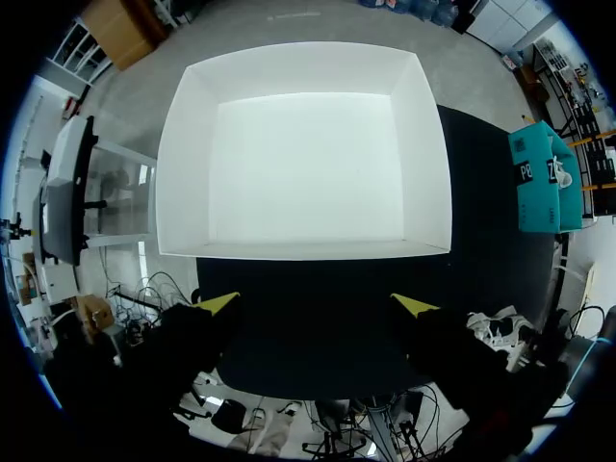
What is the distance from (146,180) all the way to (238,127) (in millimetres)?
1377

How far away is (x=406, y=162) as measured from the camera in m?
0.32

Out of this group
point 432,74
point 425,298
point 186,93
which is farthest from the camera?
point 432,74

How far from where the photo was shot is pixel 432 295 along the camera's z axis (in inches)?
13.86

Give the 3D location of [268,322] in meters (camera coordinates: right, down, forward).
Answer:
(-0.086, 0.187, 0.357)

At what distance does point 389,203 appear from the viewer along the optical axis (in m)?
0.35

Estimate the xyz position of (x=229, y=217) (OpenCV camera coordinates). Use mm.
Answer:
(-152, -18, 352)

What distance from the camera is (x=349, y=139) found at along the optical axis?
1.131 ft

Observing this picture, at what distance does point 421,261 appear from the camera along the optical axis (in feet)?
1.15

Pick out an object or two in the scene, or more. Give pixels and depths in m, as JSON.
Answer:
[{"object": "box", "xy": [184, 174], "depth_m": 0.269}]

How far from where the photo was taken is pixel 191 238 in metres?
0.29

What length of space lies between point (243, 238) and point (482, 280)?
548 millimetres

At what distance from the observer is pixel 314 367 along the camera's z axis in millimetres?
359

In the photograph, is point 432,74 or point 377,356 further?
point 432,74

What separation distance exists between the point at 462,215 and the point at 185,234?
0.53m

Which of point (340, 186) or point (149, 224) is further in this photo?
point (149, 224)

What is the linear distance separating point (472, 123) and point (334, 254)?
0.49 meters

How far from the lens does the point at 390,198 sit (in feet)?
1.14
